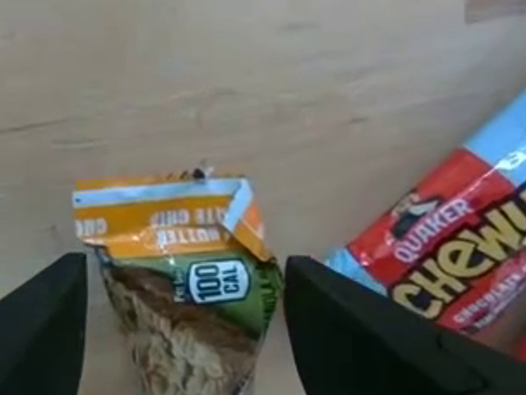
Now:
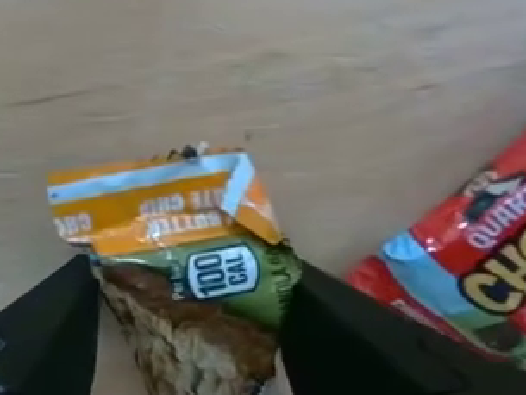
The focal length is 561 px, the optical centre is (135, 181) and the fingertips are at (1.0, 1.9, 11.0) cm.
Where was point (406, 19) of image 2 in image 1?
[339, 62]
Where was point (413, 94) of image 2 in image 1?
[346, 126]
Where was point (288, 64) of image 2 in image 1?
[237, 100]
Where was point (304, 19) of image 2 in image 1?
[251, 62]
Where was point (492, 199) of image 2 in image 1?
[414, 218]
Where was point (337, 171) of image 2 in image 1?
[281, 194]
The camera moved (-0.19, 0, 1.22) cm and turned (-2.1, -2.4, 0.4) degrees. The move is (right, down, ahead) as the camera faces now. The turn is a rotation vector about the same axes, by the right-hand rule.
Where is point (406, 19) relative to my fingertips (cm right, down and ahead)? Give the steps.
Match in image 1: (339, 62)
Lens distortion: small
Corrected for the turn = (339, 62) rotated by (2.1, 2.4, -0.4) degrees = (367, 37)
Parallax in x = 367 - 406 = -39 px
Pixels from centre = 367 - 135 = 232 px
Depth = (focal length × move right - pixels from centre × move ahead) / parallax = (561 × (-0.19) - 232 × 1.22) / (-39) = (-106.59 - 283.04) / (-39) = -389.63 / (-39) = 10.0 cm
Right of the camera = (x - centre x) × depth / focal length = (406 - 135) × 10.0 / 561 = 4.8 cm
Down from the camera = (y - centre y) × depth / focal length = (19 - 181) × 10.0 / 561 = -2.9 cm
Offset = (right, down, depth) - fingertips = (4.8, -2.9, 10.0) - (1.0, 1.9, 11.0) = (3.8, -4.8, -1.0) cm
Is that point where the fingertips would close? no
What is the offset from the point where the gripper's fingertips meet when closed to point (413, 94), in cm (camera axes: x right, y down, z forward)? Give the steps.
Match in image 1: (346, 126)
Lens distortion: small
Corrected for the turn = (346, 126) rotated by (2.1, 2.4, -0.4) degrees = (374, 102)
Parallax in x = 374 - 413 = -39 px
Pixels from centre = 374 - 135 = 239 px
Depth = (focal length × move right - pixels from centre × move ahead) / parallax = (561 × (-0.19) - 239 × 1.22) / (-39) = (-106.59 - 291.58) / (-39) = -398.17 / (-39) = 10.2 cm
Right of the camera = (x - centre x) × depth / focal length = (413 - 135) × 10.2 / 561 = 5.1 cm
Down from the camera = (y - centre y) × depth / focal length = (94 - 181) × 10.2 / 561 = -1.6 cm
Offset = (right, down, depth) - fingertips = (5.1, -1.6, 10.2) - (1.0, 1.9, 11.0) = (4.1, -3.5, -0.8) cm
Is that point where the fingertips would close? no
